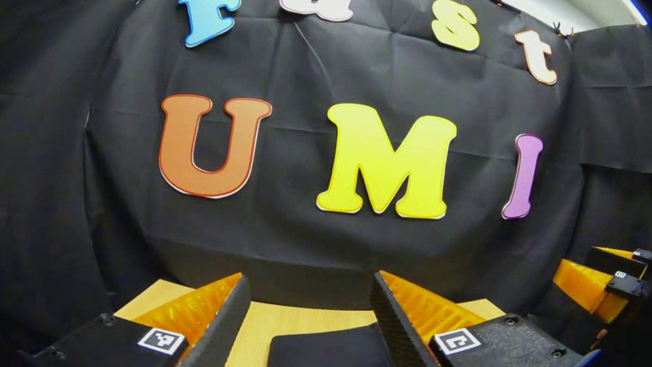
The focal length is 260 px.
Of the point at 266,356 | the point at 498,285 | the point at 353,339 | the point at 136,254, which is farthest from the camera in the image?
the point at 498,285

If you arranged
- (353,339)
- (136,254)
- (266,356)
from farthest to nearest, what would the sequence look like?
(136,254), (353,339), (266,356)

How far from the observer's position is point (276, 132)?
61.0 cm

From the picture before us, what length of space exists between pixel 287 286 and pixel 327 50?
2.349 feet

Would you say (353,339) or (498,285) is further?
(498,285)

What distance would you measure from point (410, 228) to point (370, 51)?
0.55 m

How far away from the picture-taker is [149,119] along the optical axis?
1.946 ft

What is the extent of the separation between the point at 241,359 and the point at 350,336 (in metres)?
0.28

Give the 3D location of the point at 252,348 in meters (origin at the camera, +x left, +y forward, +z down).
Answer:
(0.161, 0.452, 0.428)

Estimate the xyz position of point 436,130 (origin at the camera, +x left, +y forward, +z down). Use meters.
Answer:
(-0.299, 0.635, -0.159)

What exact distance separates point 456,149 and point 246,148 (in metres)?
0.56

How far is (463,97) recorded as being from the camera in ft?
2.12

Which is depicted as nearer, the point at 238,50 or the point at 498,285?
the point at 238,50

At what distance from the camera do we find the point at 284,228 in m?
0.62

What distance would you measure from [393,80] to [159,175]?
27.63 inches

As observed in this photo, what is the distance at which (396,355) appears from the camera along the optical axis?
0.08 m

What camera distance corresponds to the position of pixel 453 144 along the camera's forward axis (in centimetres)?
64.3

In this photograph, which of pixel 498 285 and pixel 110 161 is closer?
pixel 110 161

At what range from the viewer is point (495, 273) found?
0.71m

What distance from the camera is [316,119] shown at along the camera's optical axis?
1.994 ft

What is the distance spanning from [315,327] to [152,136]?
0.75 metres

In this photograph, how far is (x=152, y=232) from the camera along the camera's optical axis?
60.5 cm

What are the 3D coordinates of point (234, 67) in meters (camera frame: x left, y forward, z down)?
(0.244, 0.596, -0.351)
